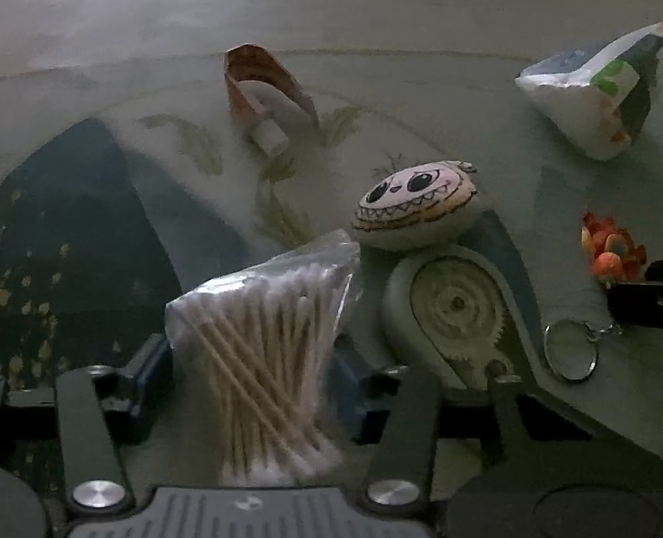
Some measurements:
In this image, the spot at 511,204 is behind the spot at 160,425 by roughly 7.3 centimeters.
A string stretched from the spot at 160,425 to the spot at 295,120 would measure 14.8 centimeters.
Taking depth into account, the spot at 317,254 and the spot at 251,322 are 3.3 centimeters apart.
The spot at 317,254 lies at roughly 16.5 centimeters from the camera.
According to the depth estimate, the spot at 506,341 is 17.3 centimeters from the camera.
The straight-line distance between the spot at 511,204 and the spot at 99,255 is 18.0 centimeters.
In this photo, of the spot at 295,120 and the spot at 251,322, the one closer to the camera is the spot at 251,322.
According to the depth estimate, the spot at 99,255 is 17.7 centimeters from the camera.
